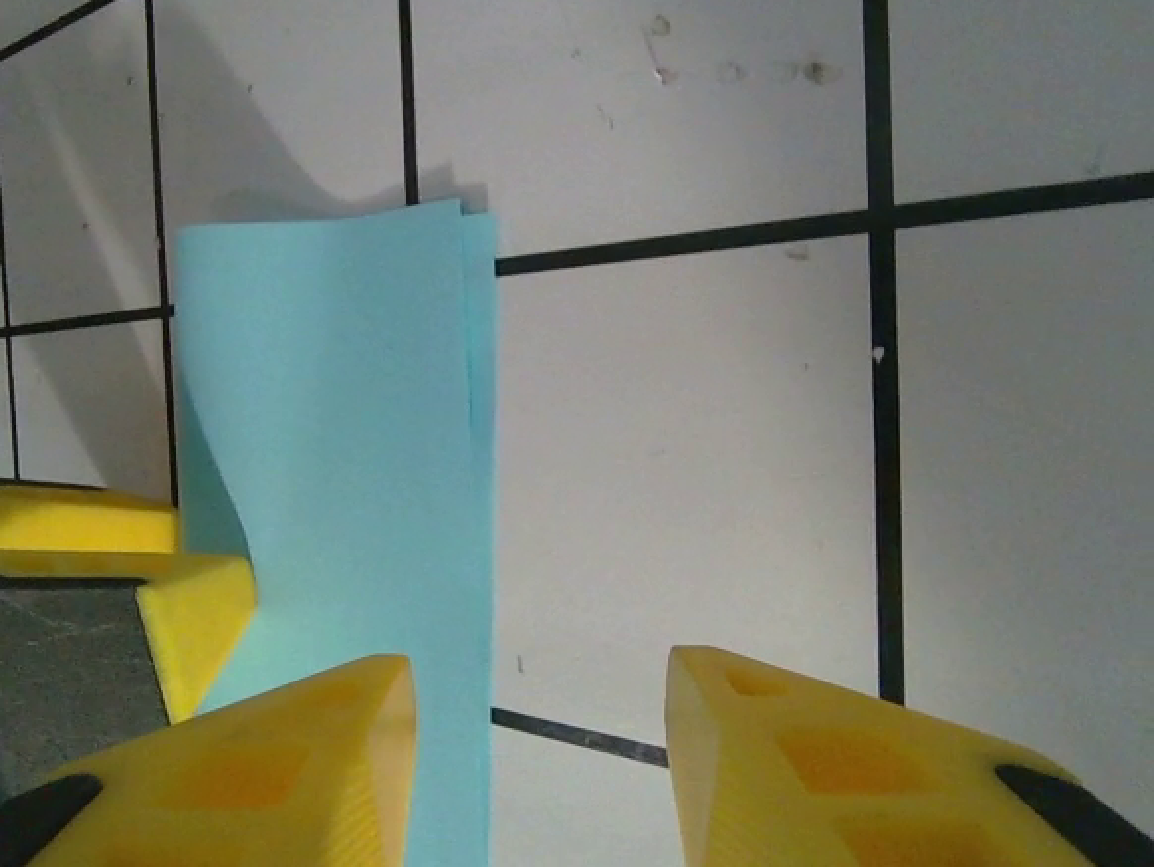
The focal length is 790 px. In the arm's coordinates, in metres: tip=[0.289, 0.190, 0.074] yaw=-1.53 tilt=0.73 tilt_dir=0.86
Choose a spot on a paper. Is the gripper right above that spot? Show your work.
Paper: at (336, 340)
Going straight down, the gripper lands at: (721, 585)
Offset right in the image ≈ -0.096 m
Offset up in the image ≈ 0.051 m
Image right, in the arm's axes = (cos(yaw), sin(yaw)) = (cos(-1.53), sin(-1.53)) = (0.041, -0.999)
Image up, in the arm's axes = (-sin(yaw), cos(yaw)) = (0.999, 0.041)
Move = offset right × image right + offset up × image up = -0.096 × (0.041, -0.999) + 0.051 × (0.999, 0.041) = (0.047, 0.098) m
New position = tip + move = (0.289, 0.190) + (0.047, 0.098) = (0.336, 0.288) m
Length of the move = √(0.047² + 0.098²) = 0.109 m
Lined up (within 0.02 m)? 0.109 ≥ 0.02, so no
